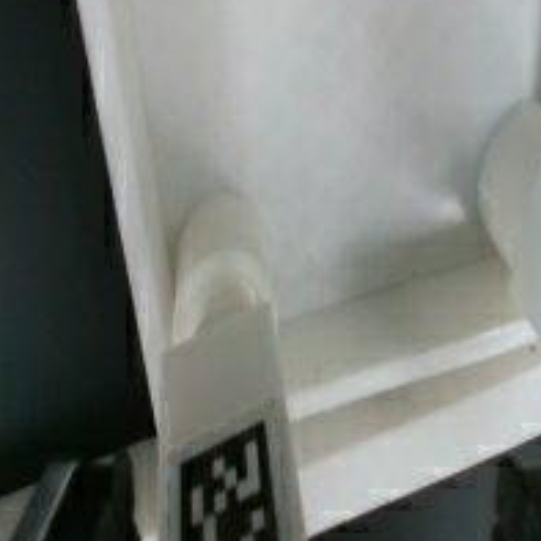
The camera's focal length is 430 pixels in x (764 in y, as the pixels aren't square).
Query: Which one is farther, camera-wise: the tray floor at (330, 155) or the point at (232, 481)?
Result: the tray floor at (330, 155)
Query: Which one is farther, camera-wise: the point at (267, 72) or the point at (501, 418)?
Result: the point at (501, 418)
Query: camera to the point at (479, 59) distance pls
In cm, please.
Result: ~15.2 centimeters
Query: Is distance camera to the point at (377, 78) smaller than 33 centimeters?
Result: yep
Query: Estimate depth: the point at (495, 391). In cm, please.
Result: ~16.2 centimeters
